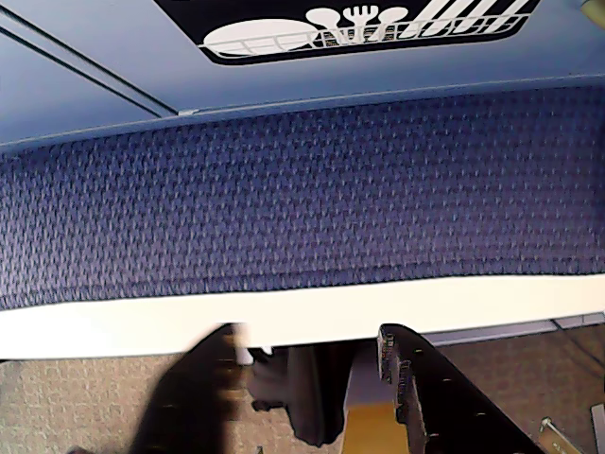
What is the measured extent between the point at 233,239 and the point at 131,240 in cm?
4.7

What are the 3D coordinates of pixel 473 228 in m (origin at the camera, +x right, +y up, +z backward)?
(0.065, -0.002, -0.271)

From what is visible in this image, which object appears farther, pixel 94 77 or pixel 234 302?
pixel 234 302

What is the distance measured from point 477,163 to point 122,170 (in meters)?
0.159

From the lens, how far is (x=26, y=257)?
0.278 m

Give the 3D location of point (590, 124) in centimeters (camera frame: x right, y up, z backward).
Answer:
(11.5, 4.3, -26.2)

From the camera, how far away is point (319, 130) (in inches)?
10.81

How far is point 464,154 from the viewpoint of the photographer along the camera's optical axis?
269mm

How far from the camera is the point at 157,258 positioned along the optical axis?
27.9 centimetres

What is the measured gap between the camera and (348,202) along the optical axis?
27.4 cm

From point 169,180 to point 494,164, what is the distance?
145 mm

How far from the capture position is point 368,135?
272 mm

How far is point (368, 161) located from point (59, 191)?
142 mm

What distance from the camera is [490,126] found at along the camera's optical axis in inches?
10.51

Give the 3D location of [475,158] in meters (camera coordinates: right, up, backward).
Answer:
(0.065, 0.028, -0.268)

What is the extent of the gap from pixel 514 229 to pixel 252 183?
11.7cm

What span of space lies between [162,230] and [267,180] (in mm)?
53

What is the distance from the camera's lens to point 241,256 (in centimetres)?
28.0

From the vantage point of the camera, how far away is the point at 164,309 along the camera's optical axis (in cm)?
30.8
